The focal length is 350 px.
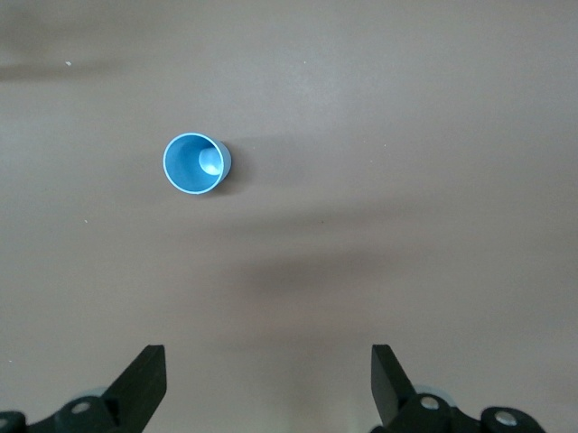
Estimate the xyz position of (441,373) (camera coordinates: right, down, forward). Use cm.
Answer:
(26.3, 26.9, 61.2)

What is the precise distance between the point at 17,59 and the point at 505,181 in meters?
0.751

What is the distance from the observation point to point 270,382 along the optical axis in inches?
24.76

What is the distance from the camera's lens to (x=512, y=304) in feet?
1.896

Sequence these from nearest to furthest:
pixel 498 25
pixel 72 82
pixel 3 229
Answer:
1. pixel 498 25
2. pixel 72 82
3. pixel 3 229

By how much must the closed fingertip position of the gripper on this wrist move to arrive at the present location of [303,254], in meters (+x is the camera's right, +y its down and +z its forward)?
(0.030, -0.006, 0.405)

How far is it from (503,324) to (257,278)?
1.384ft

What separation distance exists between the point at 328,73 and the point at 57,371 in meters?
0.704

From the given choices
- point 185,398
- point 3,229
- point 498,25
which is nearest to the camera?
point 498,25

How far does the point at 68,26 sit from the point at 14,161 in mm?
224

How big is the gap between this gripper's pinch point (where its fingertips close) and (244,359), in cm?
49.6

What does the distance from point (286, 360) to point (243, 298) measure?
139 millimetres

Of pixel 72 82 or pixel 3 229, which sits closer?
pixel 72 82

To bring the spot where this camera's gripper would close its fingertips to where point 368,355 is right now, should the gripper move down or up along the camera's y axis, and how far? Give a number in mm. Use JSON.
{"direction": "down", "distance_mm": 174}

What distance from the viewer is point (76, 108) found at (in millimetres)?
526

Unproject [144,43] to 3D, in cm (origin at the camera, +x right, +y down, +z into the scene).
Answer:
(-21.2, -25.5, 50.1)

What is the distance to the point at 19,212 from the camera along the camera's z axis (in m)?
0.567

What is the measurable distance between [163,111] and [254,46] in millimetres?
166

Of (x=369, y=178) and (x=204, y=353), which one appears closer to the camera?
(x=369, y=178)

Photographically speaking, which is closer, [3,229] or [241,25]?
[241,25]

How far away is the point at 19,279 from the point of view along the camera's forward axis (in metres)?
0.596

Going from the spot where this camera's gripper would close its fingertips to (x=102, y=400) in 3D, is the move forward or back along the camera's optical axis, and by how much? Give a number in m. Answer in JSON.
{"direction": "back", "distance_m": 0.057}

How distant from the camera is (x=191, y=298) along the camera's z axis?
594 mm

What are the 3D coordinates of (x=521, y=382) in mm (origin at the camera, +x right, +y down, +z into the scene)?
(405, 287, 611)

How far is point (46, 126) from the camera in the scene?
0.533 metres

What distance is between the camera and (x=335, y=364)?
61.4 centimetres

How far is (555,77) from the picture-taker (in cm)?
49.2
